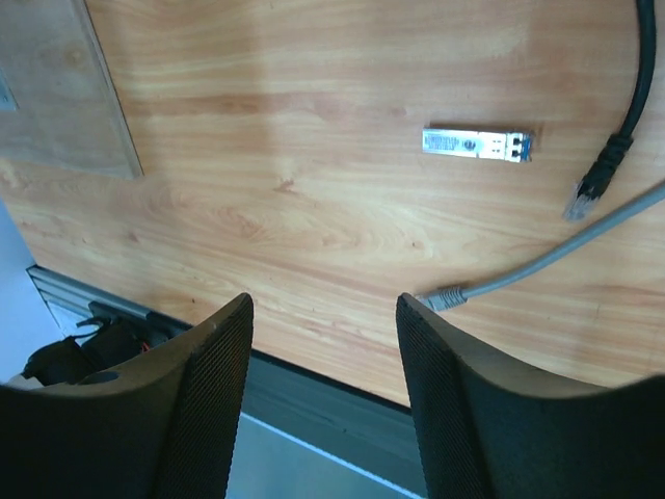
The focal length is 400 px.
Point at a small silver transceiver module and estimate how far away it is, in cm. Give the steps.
Location: (509, 146)
Edges: (423, 143), (530, 147)
Span in the image = sqrt((530 - 423)^2 + (147 - 143)^2) = 107 px
True span ≈ 5.6 cm
Depth = focal length * true span / span in the image = 400 * 5.6 / 107 = 20.9 cm
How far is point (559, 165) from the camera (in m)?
0.207
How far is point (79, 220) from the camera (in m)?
0.536
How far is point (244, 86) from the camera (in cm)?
28.7
